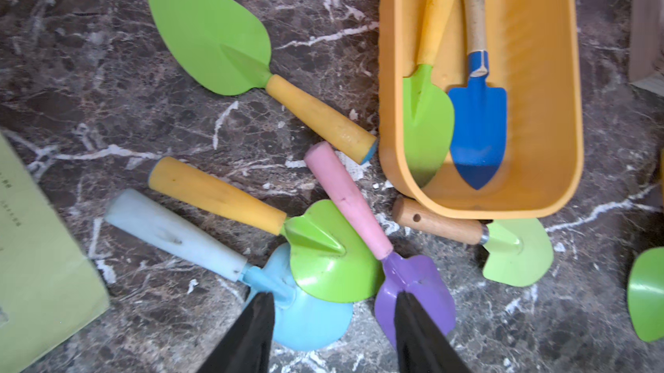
From where the fingers are now, what move reaches the blue shovel at (480, 103)? Give all three directions. right: 14.4 cm / up: 1.6 cm / forward: 19.1 cm
How far is the purple shovel at (412, 274) from me, looking through this camera? 21.9 cm
For alignment with the purple shovel at (412, 274), is a left correction of the hand required? Return a boolean. false
